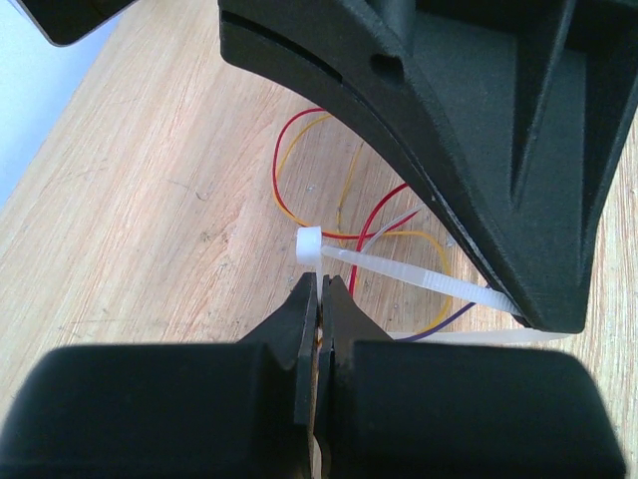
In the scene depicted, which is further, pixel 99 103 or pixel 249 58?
pixel 99 103

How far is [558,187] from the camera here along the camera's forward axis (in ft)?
0.303

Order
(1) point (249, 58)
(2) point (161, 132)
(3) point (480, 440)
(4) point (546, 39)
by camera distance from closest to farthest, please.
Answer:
(3) point (480, 440) → (4) point (546, 39) → (1) point (249, 58) → (2) point (161, 132)

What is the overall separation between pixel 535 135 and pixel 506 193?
1.4 centimetres

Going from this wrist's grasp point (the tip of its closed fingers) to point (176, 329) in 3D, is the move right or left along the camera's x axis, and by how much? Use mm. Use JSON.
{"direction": "left", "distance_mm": 94}

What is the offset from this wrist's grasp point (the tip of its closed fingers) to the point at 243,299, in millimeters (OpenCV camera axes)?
(-44, 21, 110)

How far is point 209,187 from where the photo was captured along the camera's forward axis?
327mm

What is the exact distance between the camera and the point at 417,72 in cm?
8.0

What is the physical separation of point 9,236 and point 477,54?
51.6 centimetres

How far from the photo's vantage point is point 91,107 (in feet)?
1.638

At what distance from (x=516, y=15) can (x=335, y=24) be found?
0.137 ft

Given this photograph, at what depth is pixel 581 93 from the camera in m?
0.092

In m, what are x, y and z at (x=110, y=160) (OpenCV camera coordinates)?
(-0.226, -0.087, 0.417)

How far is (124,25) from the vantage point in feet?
1.922

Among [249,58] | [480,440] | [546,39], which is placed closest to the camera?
[480,440]

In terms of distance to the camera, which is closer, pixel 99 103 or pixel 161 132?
pixel 161 132

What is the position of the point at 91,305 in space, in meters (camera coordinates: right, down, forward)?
(-0.190, 0.054, 0.321)

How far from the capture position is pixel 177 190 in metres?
0.343

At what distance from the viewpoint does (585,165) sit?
0.308ft

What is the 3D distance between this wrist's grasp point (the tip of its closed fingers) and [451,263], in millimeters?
100

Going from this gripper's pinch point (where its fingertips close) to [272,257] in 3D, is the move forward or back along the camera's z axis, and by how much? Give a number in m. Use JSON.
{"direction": "forward", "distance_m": 0.116}

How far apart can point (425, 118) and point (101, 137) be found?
468 millimetres

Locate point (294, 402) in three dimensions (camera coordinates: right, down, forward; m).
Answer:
(-0.003, 0.021, 0.049)

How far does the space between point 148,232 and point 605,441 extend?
0.349m

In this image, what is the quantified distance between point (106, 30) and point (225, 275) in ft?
1.923

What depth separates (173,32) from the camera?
498 millimetres
